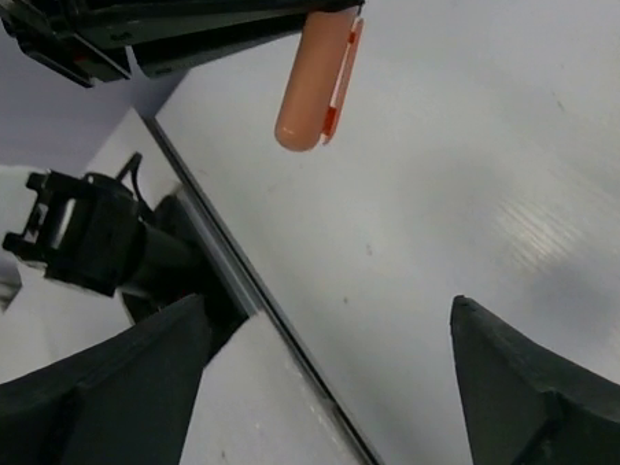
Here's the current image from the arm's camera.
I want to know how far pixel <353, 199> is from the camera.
418 millimeters
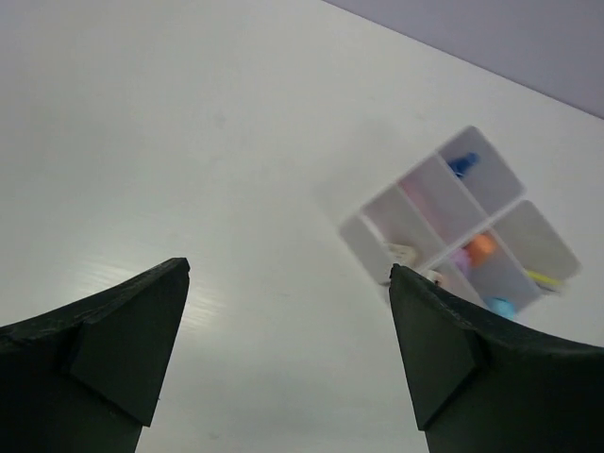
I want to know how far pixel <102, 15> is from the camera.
470 millimeters
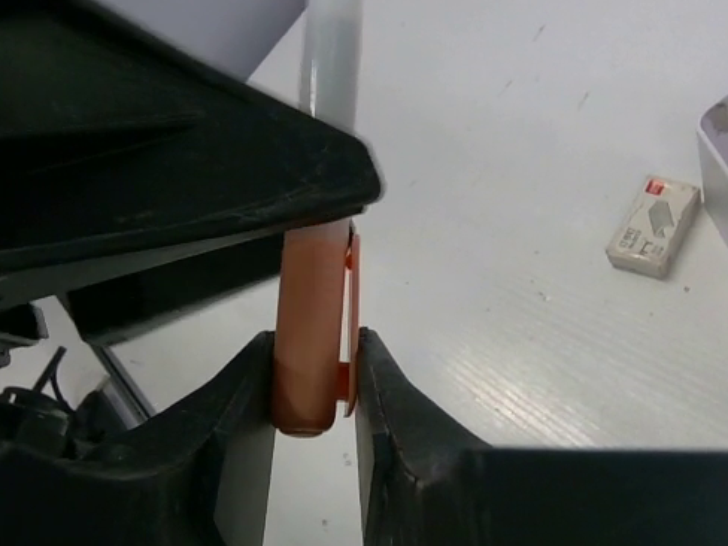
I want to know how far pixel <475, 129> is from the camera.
452 millimeters
